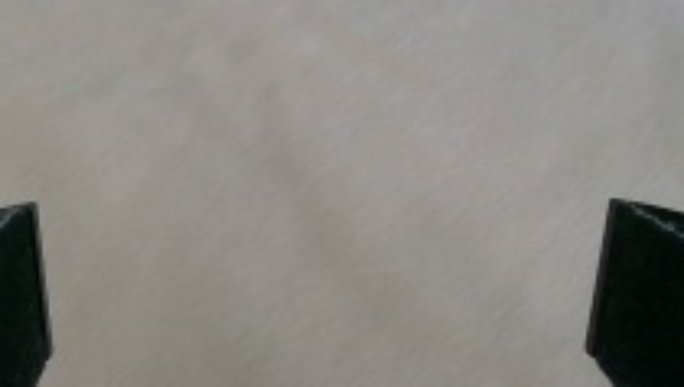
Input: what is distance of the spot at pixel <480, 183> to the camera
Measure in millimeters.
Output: 237 millimeters
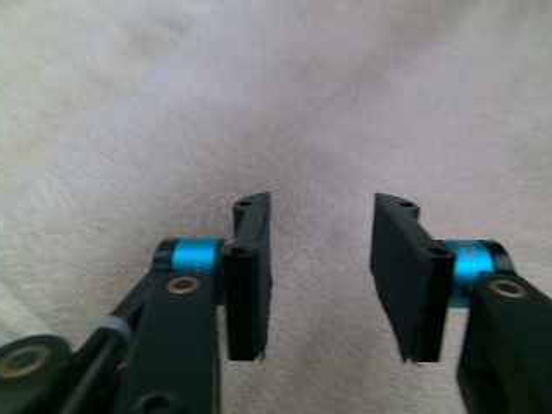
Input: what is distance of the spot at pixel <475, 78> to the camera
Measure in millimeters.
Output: 185 millimeters
